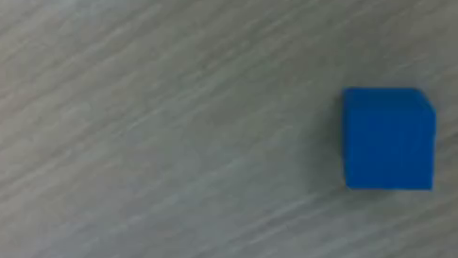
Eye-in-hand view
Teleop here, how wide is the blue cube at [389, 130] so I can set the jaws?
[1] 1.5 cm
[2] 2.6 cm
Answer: [2]
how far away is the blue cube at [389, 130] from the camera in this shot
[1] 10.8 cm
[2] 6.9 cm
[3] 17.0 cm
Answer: [3]
